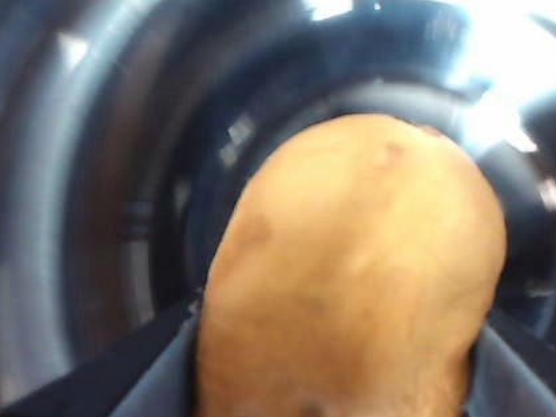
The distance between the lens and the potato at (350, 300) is 9.6 centimeters.
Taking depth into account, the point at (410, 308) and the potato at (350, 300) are 1.0 centimeters apart.
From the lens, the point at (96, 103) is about 18.5 centimeters away.
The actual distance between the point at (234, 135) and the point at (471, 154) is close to 7.8 centimeters.
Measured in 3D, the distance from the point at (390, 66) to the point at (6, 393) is 14.3 centimeters.
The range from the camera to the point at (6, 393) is 17.0 centimeters.
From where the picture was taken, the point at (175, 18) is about 18.0 centimeters away.
